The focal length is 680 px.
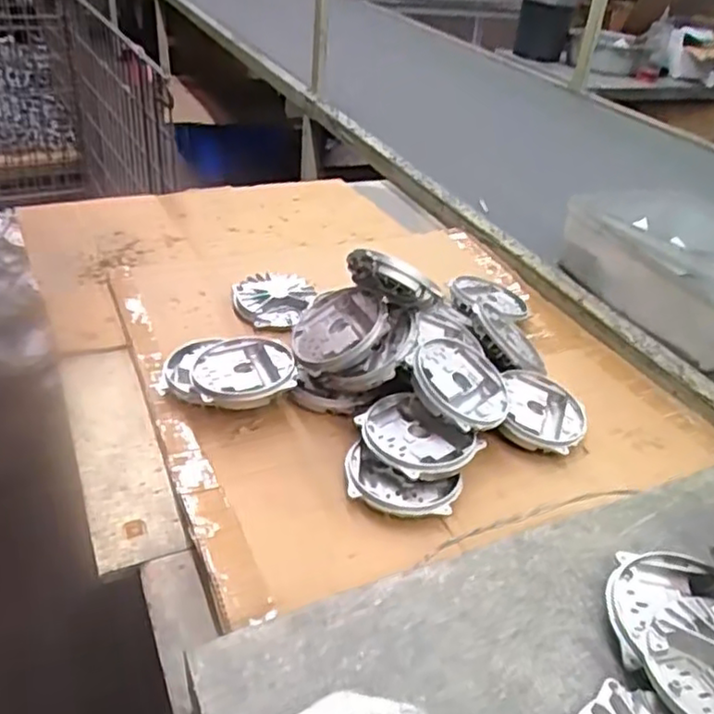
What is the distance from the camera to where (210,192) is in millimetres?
1195

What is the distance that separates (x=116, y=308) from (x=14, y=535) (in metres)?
0.78

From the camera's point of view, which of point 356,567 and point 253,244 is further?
point 253,244

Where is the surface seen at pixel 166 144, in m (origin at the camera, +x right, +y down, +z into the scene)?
(-0.373, -0.414, 1.322)

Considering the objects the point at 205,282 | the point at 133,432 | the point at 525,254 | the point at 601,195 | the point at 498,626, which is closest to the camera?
the point at 498,626

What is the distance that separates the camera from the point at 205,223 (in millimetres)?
1100

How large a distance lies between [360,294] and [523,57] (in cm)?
194.3

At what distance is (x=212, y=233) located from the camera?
1.08m

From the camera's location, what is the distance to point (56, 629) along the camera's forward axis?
1396 millimetres

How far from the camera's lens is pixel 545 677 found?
17.02 inches

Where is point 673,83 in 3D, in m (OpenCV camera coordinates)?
(1.109, -0.957, 2.372)

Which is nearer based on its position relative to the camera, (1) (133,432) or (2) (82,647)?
(1) (133,432)

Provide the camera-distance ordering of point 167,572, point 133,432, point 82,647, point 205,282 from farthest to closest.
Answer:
1. point 82,647
2. point 205,282
3. point 133,432
4. point 167,572

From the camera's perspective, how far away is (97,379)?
2.520 feet

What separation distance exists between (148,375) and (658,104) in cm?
221.5

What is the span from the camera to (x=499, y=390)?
0.71 meters

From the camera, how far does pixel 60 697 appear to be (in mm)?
1366

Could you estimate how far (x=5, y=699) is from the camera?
134.2cm

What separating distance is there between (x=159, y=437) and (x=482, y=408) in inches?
12.87

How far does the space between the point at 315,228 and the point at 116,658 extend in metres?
0.99

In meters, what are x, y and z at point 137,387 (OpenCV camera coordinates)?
(-0.245, 0.035, 0.756)

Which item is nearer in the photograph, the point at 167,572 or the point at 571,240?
the point at 167,572

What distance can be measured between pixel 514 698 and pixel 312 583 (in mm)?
189
